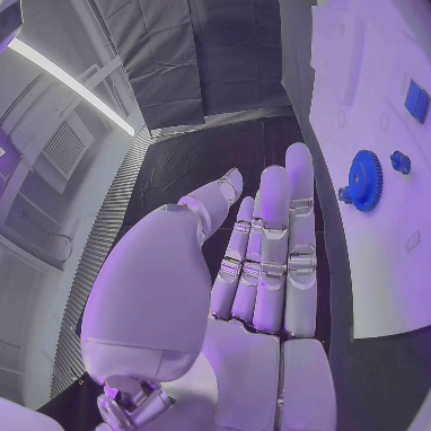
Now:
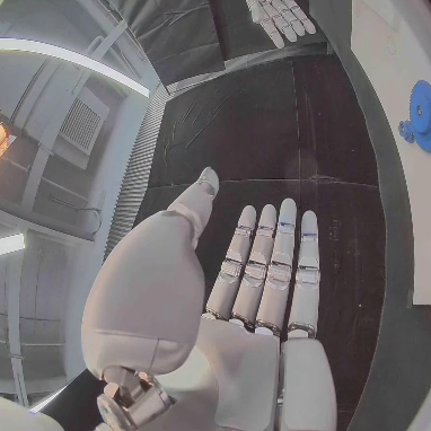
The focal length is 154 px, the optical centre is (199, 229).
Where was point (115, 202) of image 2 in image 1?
[88, 233]
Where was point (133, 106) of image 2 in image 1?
[117, 142]
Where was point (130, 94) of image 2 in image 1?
[116, 129]
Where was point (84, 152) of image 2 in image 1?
[63, 176]
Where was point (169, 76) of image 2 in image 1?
[154, 121]
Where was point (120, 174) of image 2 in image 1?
[96, 206]
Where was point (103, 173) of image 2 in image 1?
[79, 201]
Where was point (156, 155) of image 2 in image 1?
[133, 195]
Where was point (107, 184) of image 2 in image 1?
[82, 214]
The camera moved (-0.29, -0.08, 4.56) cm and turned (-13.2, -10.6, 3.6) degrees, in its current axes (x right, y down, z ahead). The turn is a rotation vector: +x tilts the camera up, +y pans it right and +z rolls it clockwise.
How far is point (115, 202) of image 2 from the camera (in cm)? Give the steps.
Match in image 1: (88, 233)
Lens distortion: too large to triangulate
Depth: about 134.7 cm
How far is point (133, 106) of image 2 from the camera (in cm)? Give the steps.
Match in image 1: (117, 142)
Lens distortion: too large to triangulate
Depth: about 170.8 cm
